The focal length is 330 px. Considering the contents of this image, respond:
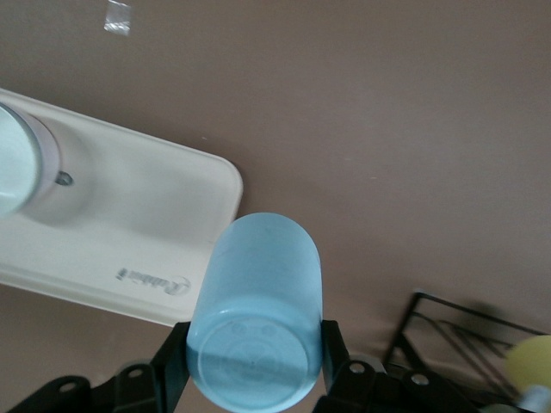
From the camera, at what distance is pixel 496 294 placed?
0.430 meters

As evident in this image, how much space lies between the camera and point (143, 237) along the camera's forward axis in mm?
394

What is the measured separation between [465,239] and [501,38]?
0.753ft

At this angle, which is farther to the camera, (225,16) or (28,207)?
(28,207)

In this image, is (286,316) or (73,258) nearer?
(286,316)

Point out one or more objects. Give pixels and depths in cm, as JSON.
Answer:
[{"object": "rack", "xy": [465, 332], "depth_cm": 44.1}, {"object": "tray", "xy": [129, 232], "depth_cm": 39.2}, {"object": "light blue cup", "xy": [258, 301], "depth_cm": 12.8}]

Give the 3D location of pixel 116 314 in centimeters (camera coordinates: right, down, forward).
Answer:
(-20.3, 13.1, 41.6)

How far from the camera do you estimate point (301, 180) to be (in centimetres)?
38.7

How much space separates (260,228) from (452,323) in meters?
0.374

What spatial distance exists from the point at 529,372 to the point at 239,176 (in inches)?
14.36

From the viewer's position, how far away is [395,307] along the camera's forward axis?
42.8cm

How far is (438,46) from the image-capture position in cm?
35.9

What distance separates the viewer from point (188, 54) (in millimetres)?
352

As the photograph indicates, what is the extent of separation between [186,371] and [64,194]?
326 mm

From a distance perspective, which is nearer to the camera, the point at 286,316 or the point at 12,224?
the point at 286,316

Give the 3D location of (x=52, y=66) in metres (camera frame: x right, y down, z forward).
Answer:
(-0.239, -0.152, 0.350)

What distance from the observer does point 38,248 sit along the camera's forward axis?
39.2 centimetres

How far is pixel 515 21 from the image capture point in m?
0.356
